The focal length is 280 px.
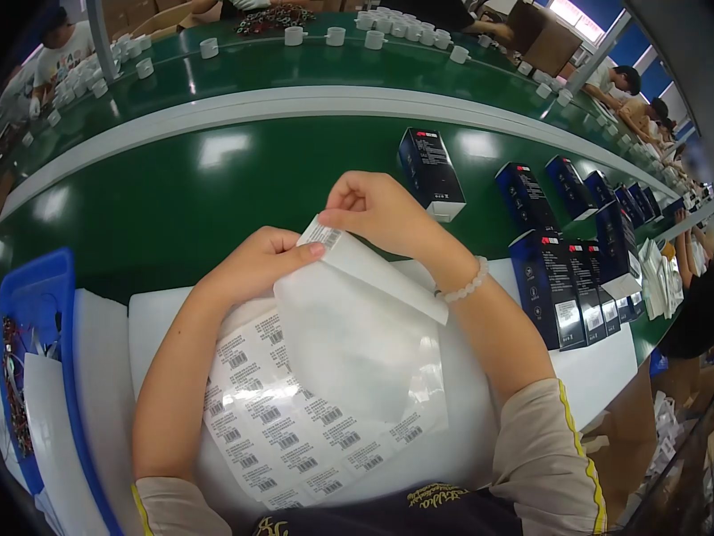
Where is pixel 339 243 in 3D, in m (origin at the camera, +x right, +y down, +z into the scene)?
(-0.018, -0.025, 0.283)

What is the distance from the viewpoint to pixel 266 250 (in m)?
0.258

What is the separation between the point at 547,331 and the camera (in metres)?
0.286

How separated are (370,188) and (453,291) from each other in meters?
0.124

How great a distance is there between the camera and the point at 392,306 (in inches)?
11.89

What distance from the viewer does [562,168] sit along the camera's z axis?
521 mm

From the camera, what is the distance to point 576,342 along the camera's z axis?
0.889 ft

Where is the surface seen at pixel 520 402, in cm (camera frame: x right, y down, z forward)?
(17.0, 14.3, 22.7)

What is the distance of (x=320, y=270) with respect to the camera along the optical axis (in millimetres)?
285

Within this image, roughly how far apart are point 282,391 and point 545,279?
340mm

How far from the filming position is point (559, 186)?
0.541 m

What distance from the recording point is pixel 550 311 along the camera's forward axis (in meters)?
0.287

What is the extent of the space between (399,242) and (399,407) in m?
0.166

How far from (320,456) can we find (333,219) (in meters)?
0.241

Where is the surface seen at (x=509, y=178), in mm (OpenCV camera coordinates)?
(301, -180, 467)

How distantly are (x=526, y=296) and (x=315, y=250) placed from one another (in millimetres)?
289

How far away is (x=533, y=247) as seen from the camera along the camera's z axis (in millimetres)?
316
